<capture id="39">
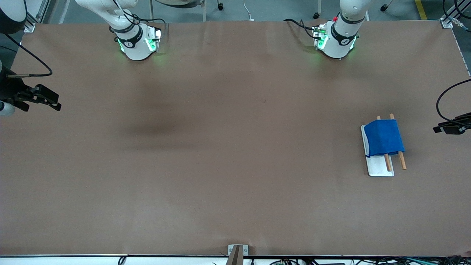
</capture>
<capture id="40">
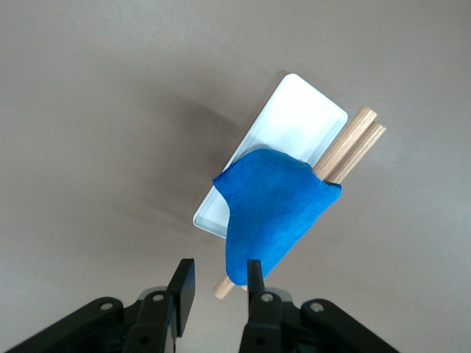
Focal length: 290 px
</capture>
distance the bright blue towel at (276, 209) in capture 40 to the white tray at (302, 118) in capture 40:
15 cm
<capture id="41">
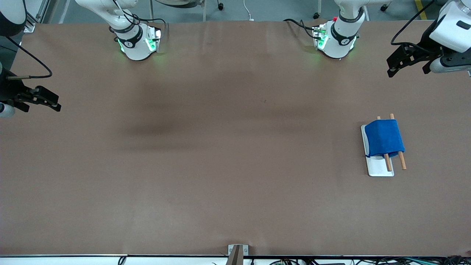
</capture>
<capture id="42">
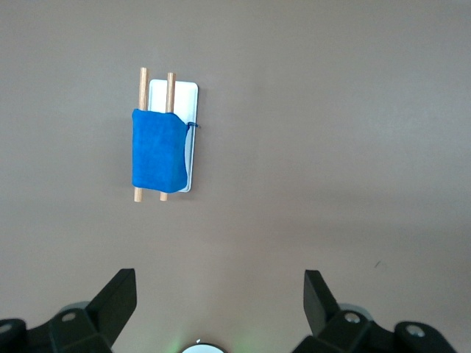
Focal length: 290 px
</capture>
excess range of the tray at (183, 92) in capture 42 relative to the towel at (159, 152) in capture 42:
9 cm
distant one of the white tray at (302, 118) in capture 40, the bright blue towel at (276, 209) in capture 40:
The white tray
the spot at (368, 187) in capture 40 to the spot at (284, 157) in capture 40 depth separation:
14 cm
